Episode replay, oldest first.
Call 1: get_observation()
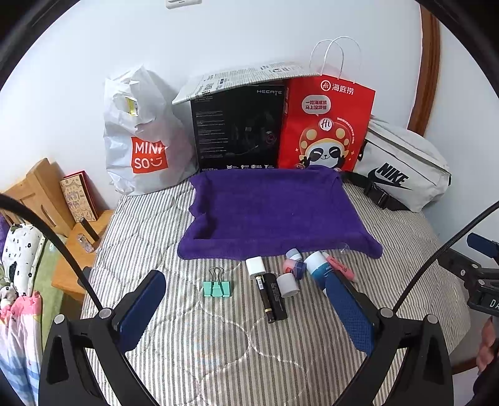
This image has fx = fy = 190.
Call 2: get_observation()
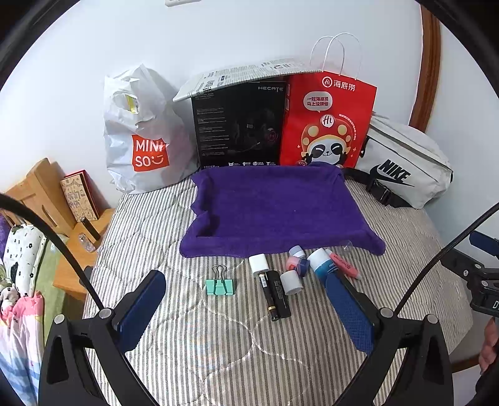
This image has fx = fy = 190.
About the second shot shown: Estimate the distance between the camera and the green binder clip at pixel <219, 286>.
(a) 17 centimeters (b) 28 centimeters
(b) 28 centimeters
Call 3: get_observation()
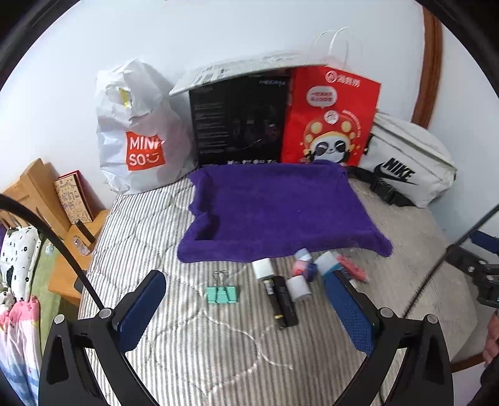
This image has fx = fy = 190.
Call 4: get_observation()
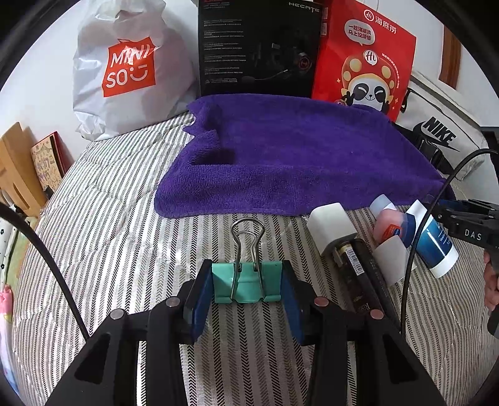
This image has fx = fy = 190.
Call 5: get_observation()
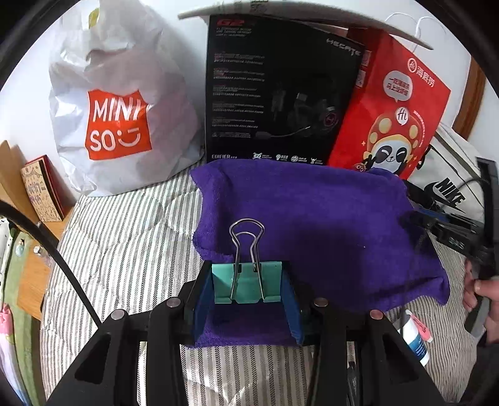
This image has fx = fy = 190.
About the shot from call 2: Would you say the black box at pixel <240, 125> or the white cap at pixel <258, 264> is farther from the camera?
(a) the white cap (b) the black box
(b) the black box
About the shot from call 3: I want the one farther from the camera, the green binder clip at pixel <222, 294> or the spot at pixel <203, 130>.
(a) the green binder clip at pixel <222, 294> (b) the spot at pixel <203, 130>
(b) the spot at pixel <203, 130>
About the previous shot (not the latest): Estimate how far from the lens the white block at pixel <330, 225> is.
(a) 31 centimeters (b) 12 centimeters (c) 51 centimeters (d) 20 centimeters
(b) 12 centimeters
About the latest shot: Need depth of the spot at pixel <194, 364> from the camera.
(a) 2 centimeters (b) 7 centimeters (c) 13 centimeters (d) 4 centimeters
(c) 13 centimeters
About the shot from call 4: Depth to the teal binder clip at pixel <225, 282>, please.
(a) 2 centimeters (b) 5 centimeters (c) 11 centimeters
(c) 11 centimeters
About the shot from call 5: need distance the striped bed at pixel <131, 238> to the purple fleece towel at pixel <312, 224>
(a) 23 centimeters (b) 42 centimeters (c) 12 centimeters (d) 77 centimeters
(a) 23 centimeters
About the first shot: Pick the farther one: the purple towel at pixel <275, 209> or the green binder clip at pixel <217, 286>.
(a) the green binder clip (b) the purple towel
(b) the purple towel
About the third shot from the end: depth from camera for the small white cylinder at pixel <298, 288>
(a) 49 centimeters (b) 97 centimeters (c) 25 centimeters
(c) 25 centimeters
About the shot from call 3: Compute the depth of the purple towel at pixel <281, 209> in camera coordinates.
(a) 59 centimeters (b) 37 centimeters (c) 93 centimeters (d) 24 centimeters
(b) 37 centimeters
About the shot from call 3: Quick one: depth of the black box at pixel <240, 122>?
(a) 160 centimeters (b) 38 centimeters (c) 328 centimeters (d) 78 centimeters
(b) 38 centimeters
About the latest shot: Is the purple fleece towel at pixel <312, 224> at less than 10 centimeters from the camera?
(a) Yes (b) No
(b) No
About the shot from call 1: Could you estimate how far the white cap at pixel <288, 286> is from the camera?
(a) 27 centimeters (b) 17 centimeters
(a) 27 centimeters
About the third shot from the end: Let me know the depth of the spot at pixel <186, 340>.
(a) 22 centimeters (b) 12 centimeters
(a) 22 centimeters
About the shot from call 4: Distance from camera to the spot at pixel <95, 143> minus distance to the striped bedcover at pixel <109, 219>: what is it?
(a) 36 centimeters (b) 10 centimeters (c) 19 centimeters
(b) 10 centimeters
